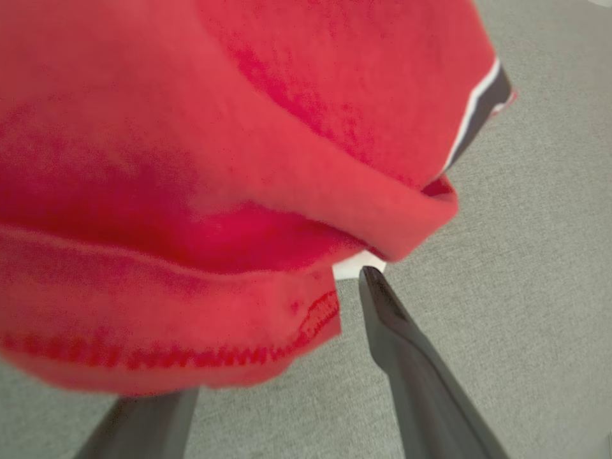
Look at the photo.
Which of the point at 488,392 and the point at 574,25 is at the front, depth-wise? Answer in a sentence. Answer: Looking at the point at 488,392 and the point at 574,25, the camera sits closer to the point at 488,392.
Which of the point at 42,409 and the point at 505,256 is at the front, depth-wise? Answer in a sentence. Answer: Looking at the point at 42,409 and the point at 505,256, the camera sits closer to the point at 42,409.
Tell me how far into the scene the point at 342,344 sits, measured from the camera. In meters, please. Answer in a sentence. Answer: The camera is separated from the point at 342,344 by 0.13 m.
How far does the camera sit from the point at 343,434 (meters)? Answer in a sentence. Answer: The distance between the camera and the point at 343,434 comes out to 0.12 m.
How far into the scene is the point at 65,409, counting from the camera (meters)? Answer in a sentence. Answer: The distance between the camera and the point at 65,409 comes out to 0.11 m.
